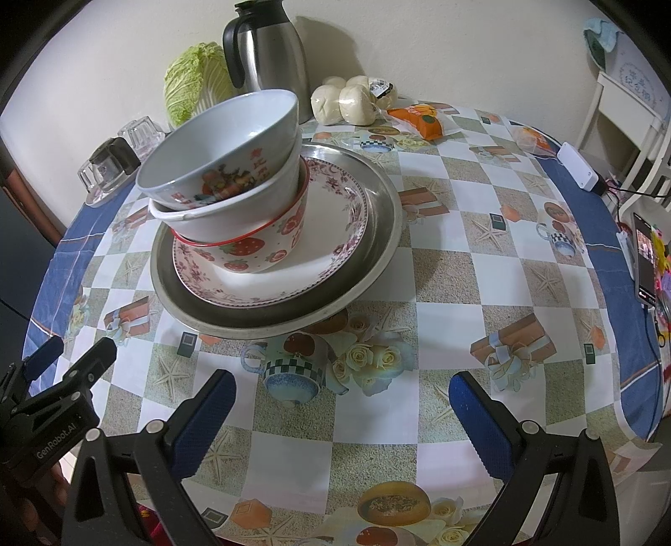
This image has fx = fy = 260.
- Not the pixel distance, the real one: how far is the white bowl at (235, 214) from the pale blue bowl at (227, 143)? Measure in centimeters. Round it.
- 9 cm.
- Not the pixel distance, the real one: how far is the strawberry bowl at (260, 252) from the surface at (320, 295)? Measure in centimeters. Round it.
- 5 cm.
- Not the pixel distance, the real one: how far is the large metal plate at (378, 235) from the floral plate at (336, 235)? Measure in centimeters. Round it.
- 4 cm.
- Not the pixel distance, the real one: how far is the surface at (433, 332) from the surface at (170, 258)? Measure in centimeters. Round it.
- 25 cm.
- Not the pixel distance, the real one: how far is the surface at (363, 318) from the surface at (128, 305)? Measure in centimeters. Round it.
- 29 cm.
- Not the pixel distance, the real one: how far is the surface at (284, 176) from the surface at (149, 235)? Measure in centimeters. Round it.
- 30 cm.
